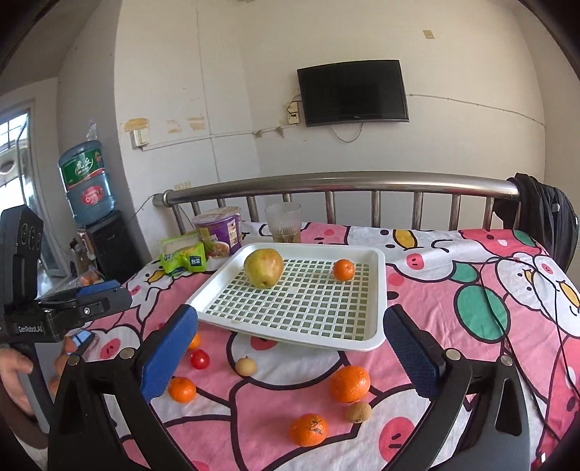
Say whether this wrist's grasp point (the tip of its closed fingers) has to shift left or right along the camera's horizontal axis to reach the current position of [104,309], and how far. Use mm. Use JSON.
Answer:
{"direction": "left", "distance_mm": 129}

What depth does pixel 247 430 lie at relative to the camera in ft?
0.578

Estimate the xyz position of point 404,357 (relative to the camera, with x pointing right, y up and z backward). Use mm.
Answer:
(52, -51, -80)

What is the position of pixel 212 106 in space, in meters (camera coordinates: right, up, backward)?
(-0.498, 0.899, -1.220)

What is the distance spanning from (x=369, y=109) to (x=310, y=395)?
158.9 centimetres

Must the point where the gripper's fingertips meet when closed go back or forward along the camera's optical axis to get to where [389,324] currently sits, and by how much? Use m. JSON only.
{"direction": "back", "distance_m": 0.031}

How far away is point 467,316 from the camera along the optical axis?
257 millimetres

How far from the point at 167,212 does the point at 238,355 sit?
981 millimetres

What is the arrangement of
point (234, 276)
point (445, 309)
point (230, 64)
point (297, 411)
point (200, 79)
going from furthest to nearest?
point (230, 64) → point (200, 79) → point (234, 276) → point (445, 309) → point (297, 411)

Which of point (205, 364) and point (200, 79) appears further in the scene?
point (200, 79)

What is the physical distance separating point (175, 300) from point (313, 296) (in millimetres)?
278

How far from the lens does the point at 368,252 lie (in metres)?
0.430

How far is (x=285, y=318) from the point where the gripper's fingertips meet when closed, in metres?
0.213

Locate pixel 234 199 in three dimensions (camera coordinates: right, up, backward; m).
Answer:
(-0.389, 0.307, -1.572)

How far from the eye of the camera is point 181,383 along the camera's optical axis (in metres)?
0.209

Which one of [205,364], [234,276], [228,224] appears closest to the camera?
[205,364]

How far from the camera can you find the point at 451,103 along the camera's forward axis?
102.5cm

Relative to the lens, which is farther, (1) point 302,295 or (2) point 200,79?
(2) point 200,79

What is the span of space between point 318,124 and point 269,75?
59.5 cm

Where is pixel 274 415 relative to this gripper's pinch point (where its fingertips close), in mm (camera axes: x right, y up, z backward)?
(-17, -158, -64)

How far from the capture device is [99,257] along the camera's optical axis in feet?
2.456

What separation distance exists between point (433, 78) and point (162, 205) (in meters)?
1.891

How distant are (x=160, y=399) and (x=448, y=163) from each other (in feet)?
6.072

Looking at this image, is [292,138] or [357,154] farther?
[292,138]

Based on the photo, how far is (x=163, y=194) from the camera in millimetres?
888

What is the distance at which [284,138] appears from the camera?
5.381 feet

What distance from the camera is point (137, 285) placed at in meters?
0.454
